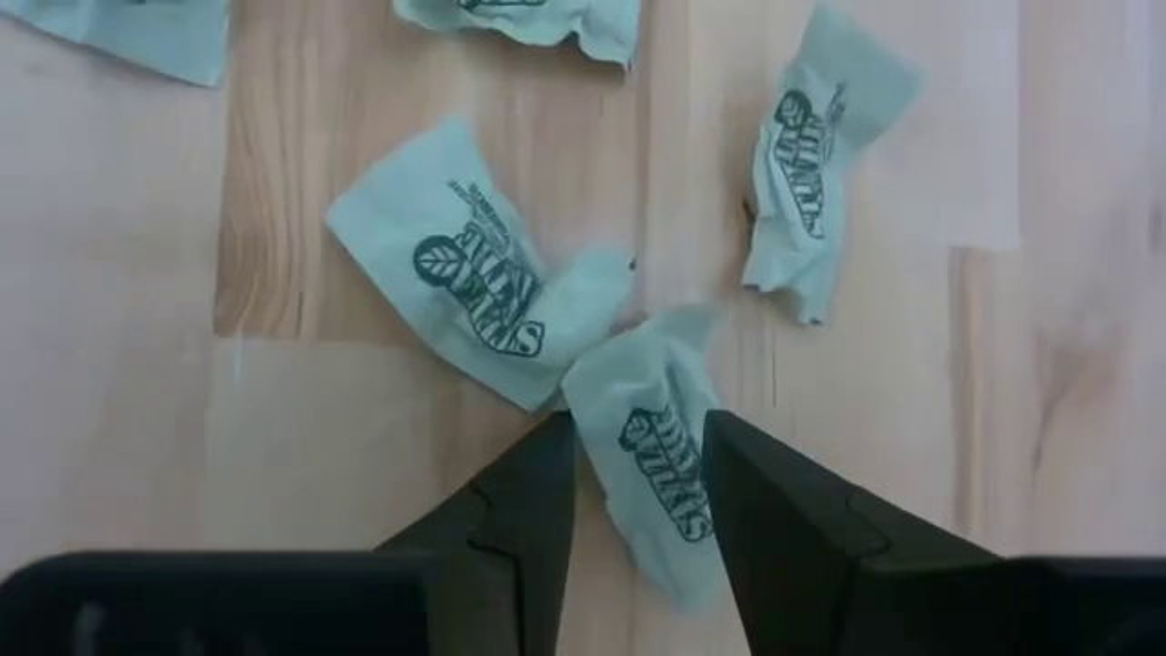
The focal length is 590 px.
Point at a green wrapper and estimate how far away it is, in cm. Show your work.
Location: (642, 410)
Opposite edges: (637, 325), (647, 574)
Apparent size = sqrt((647 - 637)**2 + (574 - 325)**2) = 249 px
Actual size ~ 4.9 cm
Depth = focal length * actual size / apparent size = 590 * 4.9 / 249 = 11.6 cm
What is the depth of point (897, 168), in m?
0.138
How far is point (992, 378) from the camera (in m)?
0.142
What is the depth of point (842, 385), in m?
0.133
